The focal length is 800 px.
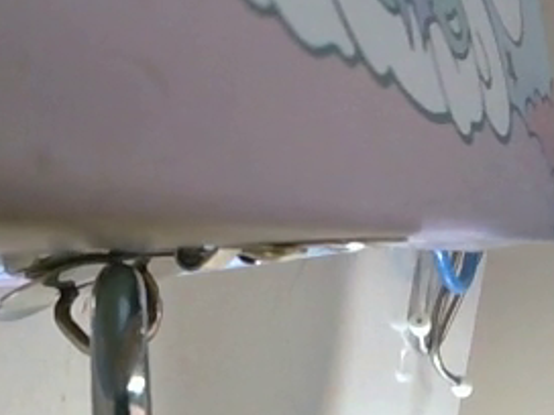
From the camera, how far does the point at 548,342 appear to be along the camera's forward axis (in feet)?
2.13

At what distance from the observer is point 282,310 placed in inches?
11.94

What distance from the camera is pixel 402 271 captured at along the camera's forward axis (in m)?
0.43

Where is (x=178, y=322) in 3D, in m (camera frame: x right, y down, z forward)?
(-0.030, 0.034, 0.237)

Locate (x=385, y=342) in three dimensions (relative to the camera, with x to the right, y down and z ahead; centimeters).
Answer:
(5.3, 6.8, 42.3)

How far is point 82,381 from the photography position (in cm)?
19.9

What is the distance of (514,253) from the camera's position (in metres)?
0.67

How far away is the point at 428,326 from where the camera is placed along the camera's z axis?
1.519 feet

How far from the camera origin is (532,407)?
25.34 inches

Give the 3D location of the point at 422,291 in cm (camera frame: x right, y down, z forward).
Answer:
(7.7, 4.6, 45.8)

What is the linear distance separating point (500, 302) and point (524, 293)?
1.9cm

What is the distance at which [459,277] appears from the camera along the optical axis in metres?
0.48

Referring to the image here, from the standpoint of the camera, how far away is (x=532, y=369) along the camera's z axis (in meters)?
0.65
